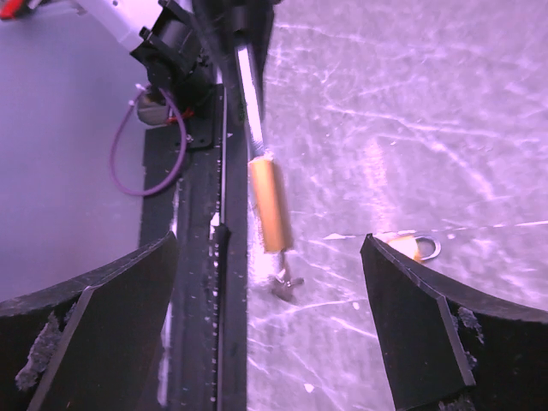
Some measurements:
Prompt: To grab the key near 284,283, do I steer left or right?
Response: Right.

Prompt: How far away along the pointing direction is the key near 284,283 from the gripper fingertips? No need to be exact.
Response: Roughly 11 cm.

